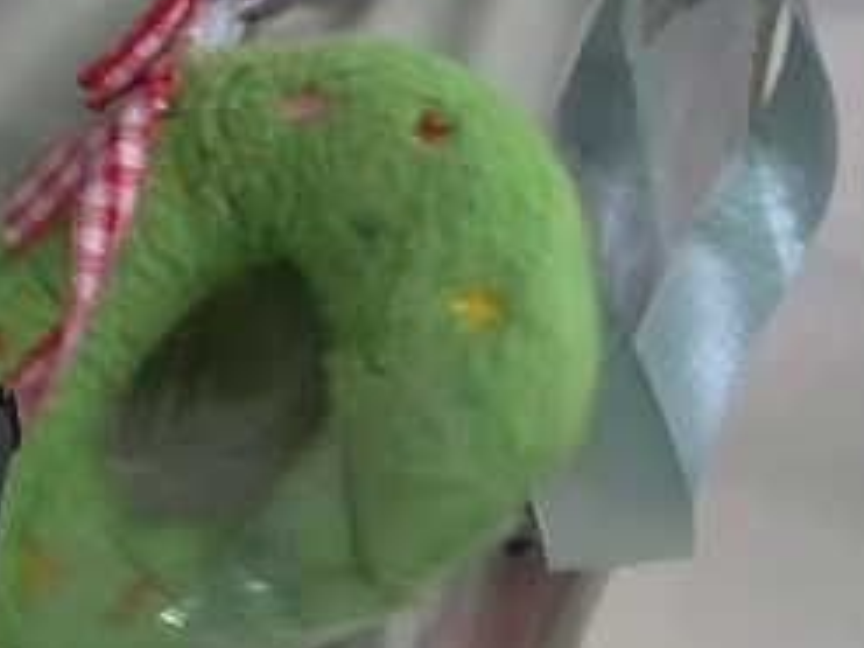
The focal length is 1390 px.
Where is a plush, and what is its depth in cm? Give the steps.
Position in the image: (306, 218)
Edge pixels: (84, 324), (516, 517)
Apparent size = √((516 - 84)² + (517 - 324)²) = 473 px
Real size ≈ 4.5 cm
Distance = focal length · real size / apparent size = 1390 · 4.5 / 473 = 13.2 cm
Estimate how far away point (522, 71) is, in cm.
15.8
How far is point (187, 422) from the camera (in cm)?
13.4
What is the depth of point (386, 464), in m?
0.12
